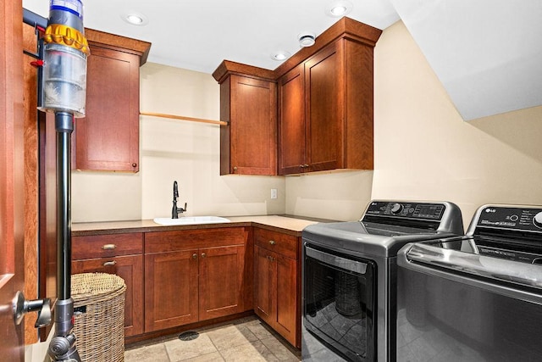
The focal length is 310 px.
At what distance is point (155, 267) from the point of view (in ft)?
7.77

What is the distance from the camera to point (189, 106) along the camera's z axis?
312cm

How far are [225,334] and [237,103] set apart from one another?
2074 mm

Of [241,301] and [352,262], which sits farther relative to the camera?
[241,301]

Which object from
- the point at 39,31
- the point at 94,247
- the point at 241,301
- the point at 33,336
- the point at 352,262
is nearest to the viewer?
the point at 39,31

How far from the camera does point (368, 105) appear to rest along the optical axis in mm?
2408

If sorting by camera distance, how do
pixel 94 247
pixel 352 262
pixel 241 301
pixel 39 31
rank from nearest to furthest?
pixel 39 31 → pixel 352 262 → pixel 94 247 → pixel 241 301

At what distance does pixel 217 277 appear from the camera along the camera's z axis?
8.50 ft

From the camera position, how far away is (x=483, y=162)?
171cm

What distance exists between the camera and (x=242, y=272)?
2697mm

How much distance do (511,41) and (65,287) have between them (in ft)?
6.18

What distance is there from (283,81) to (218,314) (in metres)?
2.24

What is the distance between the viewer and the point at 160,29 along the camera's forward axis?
7.84 ft

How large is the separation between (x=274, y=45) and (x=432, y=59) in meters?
1.37

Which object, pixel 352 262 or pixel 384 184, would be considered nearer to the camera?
pixel 352 262

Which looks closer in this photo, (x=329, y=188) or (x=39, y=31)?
(x=39, y=31)

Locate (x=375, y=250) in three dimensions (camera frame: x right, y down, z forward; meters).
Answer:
(0.45, 0.30, 1.34)

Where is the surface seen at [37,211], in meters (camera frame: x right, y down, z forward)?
(-0.76, 0.10, 1.01)

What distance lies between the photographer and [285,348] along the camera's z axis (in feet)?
7.50

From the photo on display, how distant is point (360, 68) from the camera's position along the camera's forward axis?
92.7 inches

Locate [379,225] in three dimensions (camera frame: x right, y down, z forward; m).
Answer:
(0.63, 0.26, 1.81)

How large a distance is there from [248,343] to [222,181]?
1575 millimetres

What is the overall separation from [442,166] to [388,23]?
112 cm
